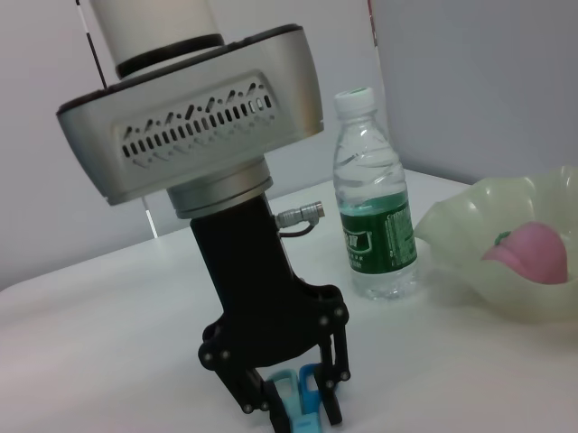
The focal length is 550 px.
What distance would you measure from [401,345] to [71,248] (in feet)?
1.78

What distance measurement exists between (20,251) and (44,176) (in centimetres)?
10.9

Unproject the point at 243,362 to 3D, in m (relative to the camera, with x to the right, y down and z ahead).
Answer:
(-0.028, 0.079, 0.300)

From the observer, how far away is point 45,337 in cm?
55.3

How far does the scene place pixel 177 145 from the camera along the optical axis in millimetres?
240

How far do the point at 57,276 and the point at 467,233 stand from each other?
0.53 m

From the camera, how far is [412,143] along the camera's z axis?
0.84m

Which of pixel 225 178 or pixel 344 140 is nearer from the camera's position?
pixel 225 178

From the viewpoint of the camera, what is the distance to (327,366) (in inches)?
12.71

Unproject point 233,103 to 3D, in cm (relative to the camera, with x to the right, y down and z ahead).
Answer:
(-2.7, -5.0, 23.9)

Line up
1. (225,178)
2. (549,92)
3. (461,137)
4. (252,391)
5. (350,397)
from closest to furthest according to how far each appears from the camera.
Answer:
(225,178)
(252,391)
(350,397)
(549,92)
(461,137)

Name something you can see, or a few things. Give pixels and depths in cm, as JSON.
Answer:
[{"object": "blue handles", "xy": [298, 400], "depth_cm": 36.4}, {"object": "bottle", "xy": [375, 226], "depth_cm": 44.3}]

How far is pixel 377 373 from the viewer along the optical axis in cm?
38.0

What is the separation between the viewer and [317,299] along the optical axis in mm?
299

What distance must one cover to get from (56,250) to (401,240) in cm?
52.8

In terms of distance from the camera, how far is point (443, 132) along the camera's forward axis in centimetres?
75.1

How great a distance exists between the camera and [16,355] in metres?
0.53

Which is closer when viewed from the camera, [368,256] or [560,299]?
[560,299]
